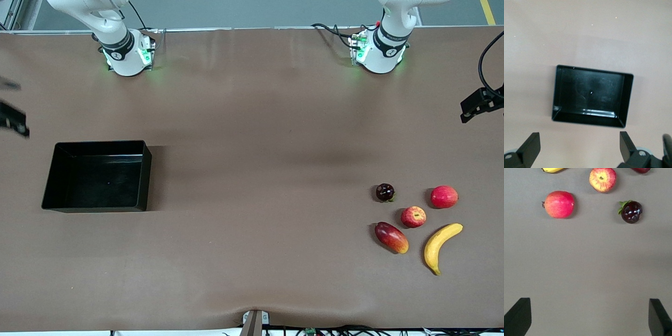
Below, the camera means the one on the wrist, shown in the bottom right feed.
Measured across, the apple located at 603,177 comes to three inches.
